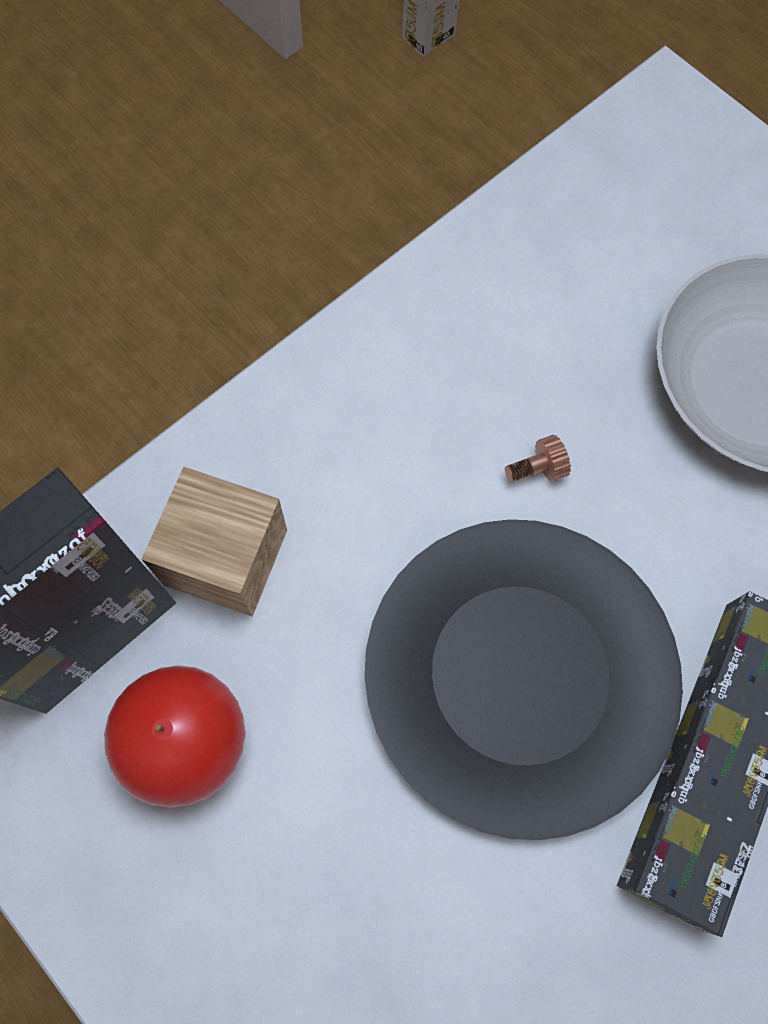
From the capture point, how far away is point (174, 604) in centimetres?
55.2

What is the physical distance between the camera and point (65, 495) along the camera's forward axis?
0.403 m

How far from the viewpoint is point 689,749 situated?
496mm

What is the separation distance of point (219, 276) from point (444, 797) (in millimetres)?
1227

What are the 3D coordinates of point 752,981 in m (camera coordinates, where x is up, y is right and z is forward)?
(-0.261, 0.205, 0.492)

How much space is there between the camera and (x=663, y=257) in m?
0.646

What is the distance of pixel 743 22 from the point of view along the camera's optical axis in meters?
1.761

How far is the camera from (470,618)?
55.1cm

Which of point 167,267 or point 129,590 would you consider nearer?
point 129,590

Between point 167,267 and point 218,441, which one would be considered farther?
point 167,267

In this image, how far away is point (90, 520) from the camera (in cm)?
40.0

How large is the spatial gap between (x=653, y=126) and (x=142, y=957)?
0.672 m

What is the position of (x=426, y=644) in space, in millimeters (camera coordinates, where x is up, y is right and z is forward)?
(-81, 26, 542)

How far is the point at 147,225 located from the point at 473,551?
1.243 meters

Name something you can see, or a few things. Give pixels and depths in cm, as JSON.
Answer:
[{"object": "box", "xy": [710, 781], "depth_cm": 49.0}, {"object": "plate", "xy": [523, 679], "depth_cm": 53.9}]

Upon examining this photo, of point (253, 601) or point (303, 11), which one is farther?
point (303, 11)

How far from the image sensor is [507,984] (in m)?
0.488

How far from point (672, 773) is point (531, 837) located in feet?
0.290
